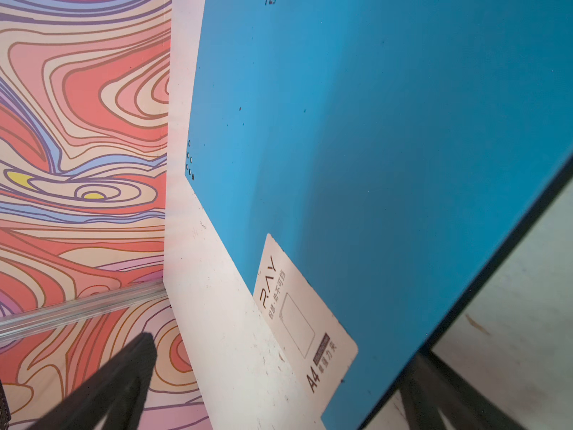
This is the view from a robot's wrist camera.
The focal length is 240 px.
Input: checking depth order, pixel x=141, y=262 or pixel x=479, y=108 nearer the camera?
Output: Pixel x=479, y=108 is closer.
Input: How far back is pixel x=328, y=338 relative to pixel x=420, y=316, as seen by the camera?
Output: By about 1.4 in.
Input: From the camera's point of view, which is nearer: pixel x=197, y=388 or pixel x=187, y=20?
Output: Going with pixel x=187, y=20.
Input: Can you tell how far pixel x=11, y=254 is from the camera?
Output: That's 16.7 in.
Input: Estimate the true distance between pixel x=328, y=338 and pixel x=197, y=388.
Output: roughly 20.8 in
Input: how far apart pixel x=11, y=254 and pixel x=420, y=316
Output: It's about 26.5 in.
